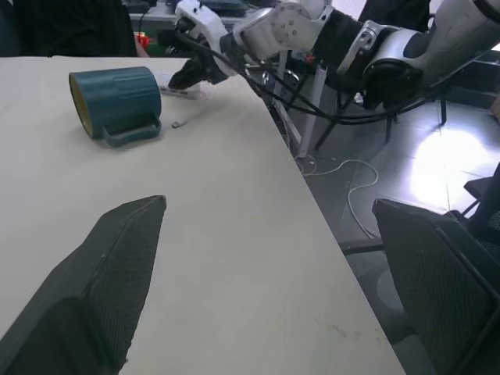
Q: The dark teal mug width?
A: Around 11.2 centimetres.
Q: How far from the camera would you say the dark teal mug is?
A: Around 39.7 centimetres.
